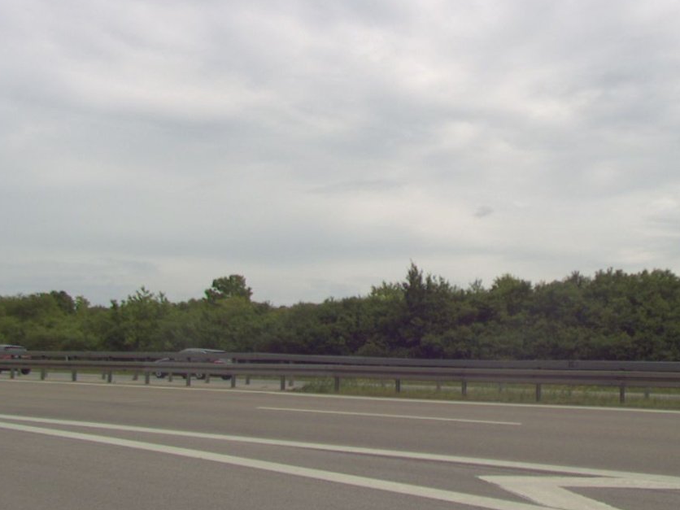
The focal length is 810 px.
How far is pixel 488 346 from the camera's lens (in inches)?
1565

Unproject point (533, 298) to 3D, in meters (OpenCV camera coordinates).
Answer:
(10.18, 2.19, 41.70)

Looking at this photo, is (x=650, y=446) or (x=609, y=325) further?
(x=609, y=325)

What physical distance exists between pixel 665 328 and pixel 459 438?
26.8 metres

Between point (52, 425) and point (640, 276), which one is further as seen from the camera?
point (640, 276)

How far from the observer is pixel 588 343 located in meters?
37.2

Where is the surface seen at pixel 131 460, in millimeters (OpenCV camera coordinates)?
(-2472, 2406, 9870)

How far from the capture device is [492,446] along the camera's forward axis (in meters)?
10.3

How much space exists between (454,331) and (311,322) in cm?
963

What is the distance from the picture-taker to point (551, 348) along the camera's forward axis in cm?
3779

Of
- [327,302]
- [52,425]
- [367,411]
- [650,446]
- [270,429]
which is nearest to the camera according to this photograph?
[650,446]

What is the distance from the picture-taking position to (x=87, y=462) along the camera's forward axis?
381 inches

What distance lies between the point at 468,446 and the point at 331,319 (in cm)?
3753

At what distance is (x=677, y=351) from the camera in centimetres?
3404

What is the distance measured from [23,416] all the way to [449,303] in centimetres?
3083

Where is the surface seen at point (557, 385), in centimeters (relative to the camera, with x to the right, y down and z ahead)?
(484, 278, 1742)

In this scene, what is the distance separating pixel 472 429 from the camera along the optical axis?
12.4m

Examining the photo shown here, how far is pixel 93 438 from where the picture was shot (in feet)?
39.7

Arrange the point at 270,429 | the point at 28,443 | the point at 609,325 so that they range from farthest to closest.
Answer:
1. the point at 609,325
2. the point at 270,429
3. the point at 28,443

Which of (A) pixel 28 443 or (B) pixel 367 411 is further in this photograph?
(B) pixel 367 411

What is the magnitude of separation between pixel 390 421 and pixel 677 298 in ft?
88.6

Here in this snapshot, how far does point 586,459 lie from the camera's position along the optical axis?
29.7ft

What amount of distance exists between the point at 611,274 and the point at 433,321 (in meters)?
9.62
